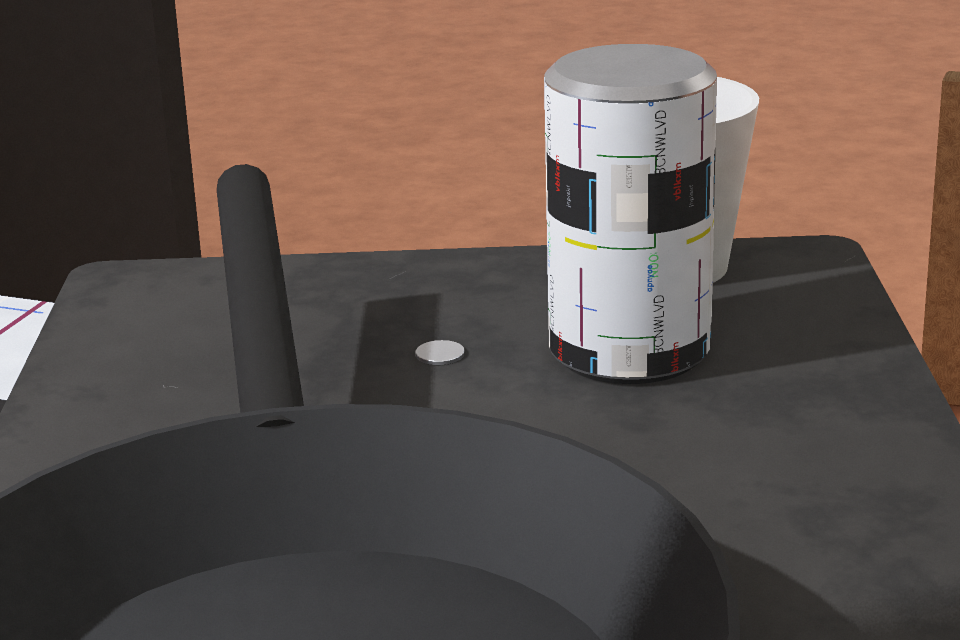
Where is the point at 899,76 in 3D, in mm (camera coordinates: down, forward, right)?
(-511, 3797, 881)

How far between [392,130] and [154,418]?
290.6cm

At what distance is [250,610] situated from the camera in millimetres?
570

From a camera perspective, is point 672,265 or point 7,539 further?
point 672,265

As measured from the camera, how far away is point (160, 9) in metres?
2.119

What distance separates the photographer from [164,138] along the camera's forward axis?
216.8 centimetres

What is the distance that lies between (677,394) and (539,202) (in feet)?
8.174

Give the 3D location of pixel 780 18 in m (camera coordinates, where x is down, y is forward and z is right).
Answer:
(-0.708, 4.244, 0.705)

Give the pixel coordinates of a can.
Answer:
(630, 210)

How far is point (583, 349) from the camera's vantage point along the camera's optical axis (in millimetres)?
712

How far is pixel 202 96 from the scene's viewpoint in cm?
382.7

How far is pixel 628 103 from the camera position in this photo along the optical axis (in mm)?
664

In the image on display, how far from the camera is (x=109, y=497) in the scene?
582 millimetres

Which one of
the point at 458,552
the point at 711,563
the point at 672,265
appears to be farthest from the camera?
the point at 672,265

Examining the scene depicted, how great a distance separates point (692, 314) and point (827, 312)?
9.1 cm

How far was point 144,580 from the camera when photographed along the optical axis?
58.3 centimetres

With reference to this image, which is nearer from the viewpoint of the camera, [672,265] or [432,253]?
[672,265]

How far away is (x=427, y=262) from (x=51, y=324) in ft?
0.565
